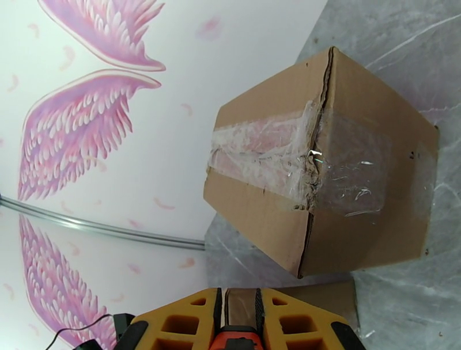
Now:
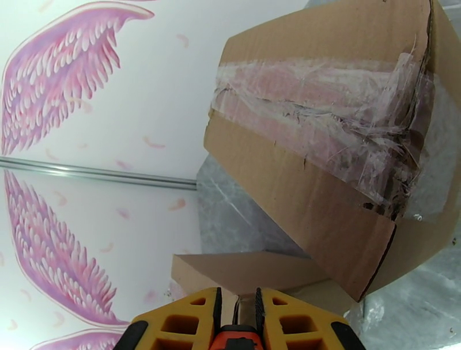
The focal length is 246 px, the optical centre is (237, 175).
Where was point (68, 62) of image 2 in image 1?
[86, 122]
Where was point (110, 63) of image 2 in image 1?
[123, 127]
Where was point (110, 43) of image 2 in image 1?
[123, 109]
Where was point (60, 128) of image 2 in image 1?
[76, 183]
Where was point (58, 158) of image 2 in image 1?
[73, 212]
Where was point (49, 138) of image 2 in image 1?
[65, 191]
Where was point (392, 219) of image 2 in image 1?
[307, 209]
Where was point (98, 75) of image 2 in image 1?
[112, 137]
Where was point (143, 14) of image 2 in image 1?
[152, 84]
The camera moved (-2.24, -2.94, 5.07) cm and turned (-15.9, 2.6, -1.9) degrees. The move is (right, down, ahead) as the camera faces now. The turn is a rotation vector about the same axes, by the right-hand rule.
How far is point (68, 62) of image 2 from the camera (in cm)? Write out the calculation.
Match in image 1: (86, 122)
Lens distortion: too large to triangulate
Depth by eye ≈ 39.9 cm
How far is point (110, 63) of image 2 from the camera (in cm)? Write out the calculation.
Match in image 1: (123, 127)
Lens distortion: too large to triangulate
Depth by eye ≈ 43.7 cm
